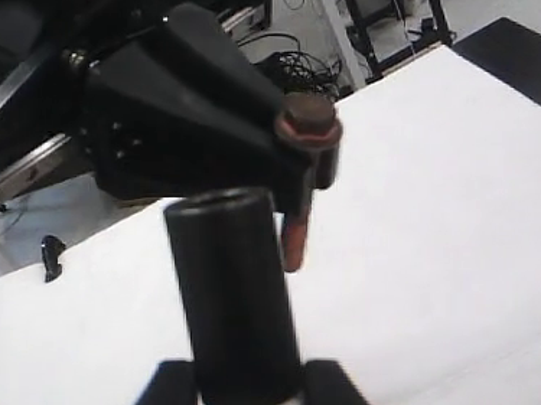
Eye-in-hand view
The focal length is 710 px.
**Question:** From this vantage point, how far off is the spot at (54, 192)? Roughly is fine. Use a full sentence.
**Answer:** The estimated depth of the spot at (54, 192) from the camera is 9 ft.

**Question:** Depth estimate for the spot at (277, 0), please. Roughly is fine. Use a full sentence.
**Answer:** The z-distance from the camera to the spot at (277, 0) is 10 ft.

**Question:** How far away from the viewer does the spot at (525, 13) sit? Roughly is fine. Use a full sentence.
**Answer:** The spot at (525, 13) lies at roughly 7 ft from the camera.

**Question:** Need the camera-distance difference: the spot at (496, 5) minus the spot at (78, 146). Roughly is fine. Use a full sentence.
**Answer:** The spot at (496, 5) is farther from the camera than the spot at (78, 146) by 7 ft.

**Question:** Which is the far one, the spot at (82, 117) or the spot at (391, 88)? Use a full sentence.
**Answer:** Comparing how far the spot at (82, 117) and the spot at (391, 88) are from the camera, the farther is the spot at (391, 88).

